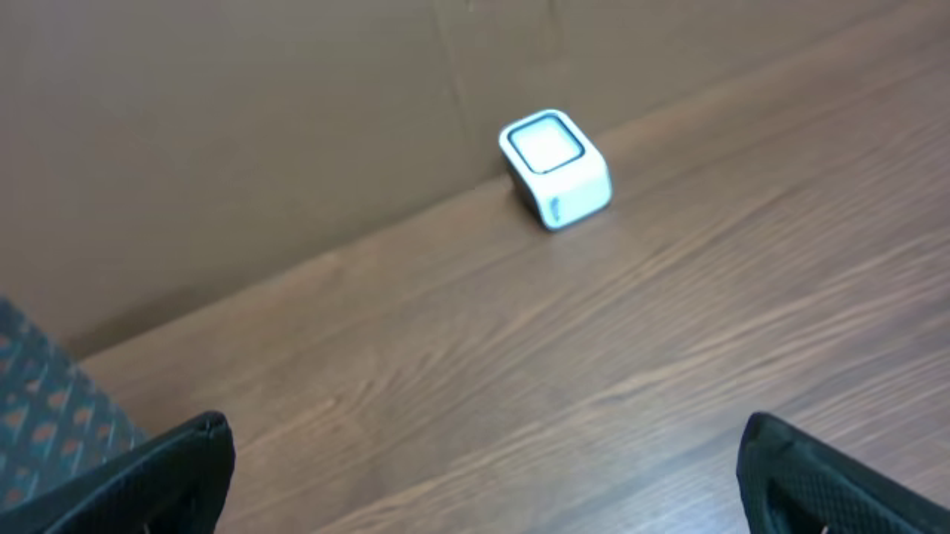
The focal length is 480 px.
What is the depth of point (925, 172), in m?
0.48
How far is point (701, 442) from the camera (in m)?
0.35
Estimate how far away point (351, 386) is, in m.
0.48
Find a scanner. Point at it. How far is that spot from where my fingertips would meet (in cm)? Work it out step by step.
Where the fingertips would meet: at (472, 439), depth ≈ 9.5 cm
Scanner: at (557, 169), depth ≈ 54.5 cm
Forward = object depth - fingertip depth = 54.5 - 9.5 = 45.0 cm
Right of the fingertips ≈ 9.2 cm
Down from the fingertips ≈ -14.5 cm
Straight-line distance = sqrt(forward^2 + right^2 + down^2) = sqrt(45.0^2 + 9.2^2 + (-14.5)^2) = 48.2 cm
